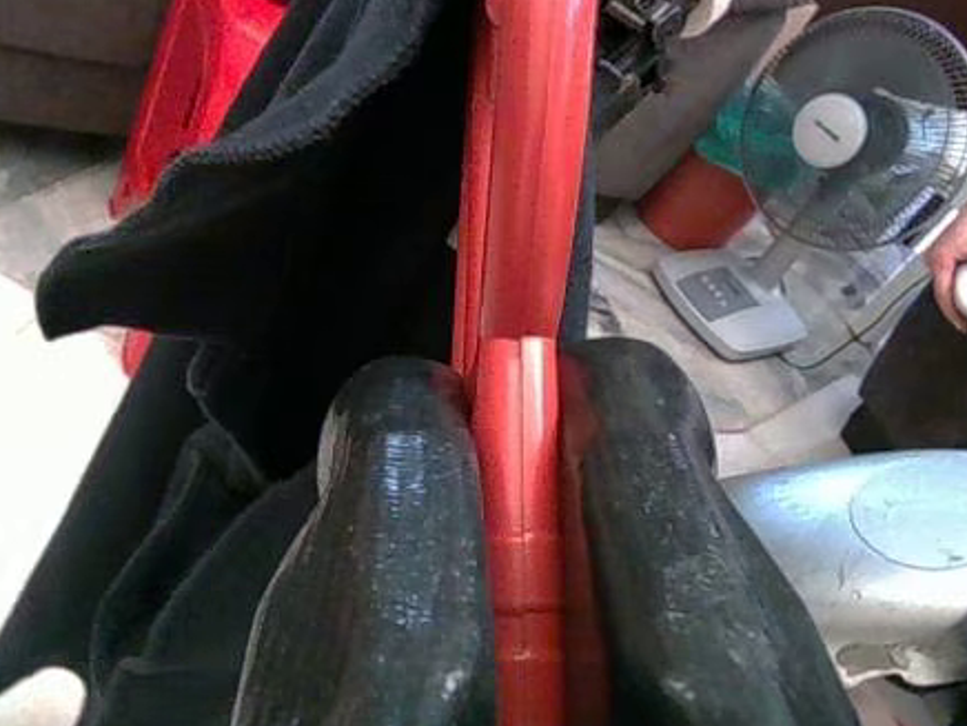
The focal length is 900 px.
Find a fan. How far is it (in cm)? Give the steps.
Location: (835, 143)
Edge pixels: (680, 315), (955, 40)
Size in the image = sqrt((955 - 680)^2 + (315 - 40)^2) = 389 px
True size: about 59.1 cm
Depth = focal length * true size / size in the image = 900 * 59.1 / 389 = 136.7 cm
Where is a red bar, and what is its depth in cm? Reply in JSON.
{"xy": [531, 98], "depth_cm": 8.5}
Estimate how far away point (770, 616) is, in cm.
5.9
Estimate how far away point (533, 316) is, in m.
0.085
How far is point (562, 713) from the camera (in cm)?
7.0
